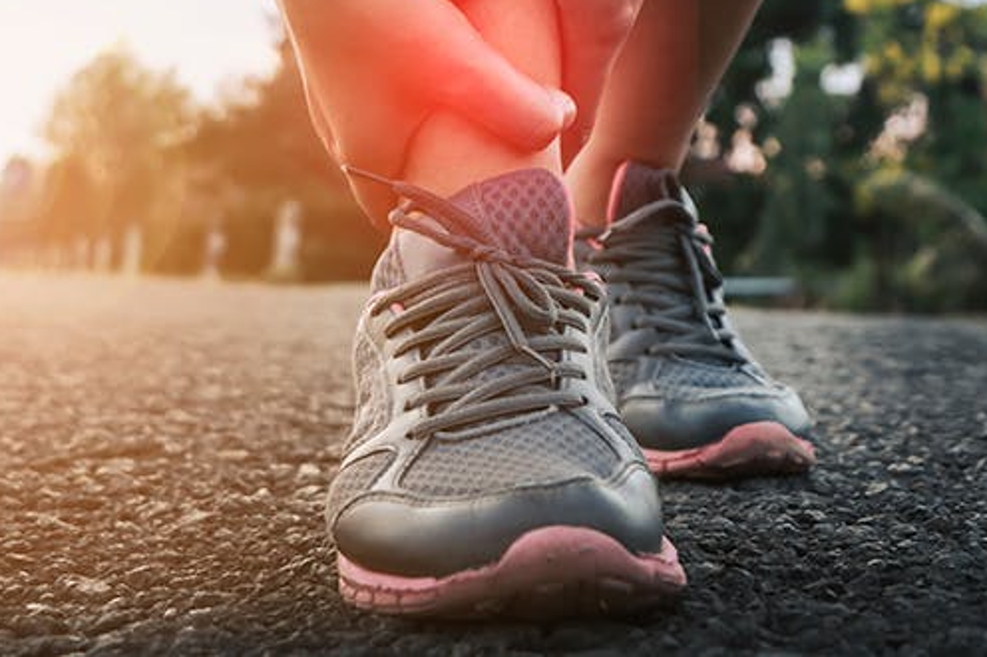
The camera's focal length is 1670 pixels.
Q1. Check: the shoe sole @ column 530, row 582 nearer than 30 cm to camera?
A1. No

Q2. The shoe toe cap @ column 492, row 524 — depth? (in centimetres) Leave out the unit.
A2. 49

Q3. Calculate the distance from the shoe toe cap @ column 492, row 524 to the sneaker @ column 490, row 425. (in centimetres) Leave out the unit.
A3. 4

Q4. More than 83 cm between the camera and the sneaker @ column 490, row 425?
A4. No

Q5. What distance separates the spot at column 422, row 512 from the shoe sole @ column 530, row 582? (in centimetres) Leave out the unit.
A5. 4

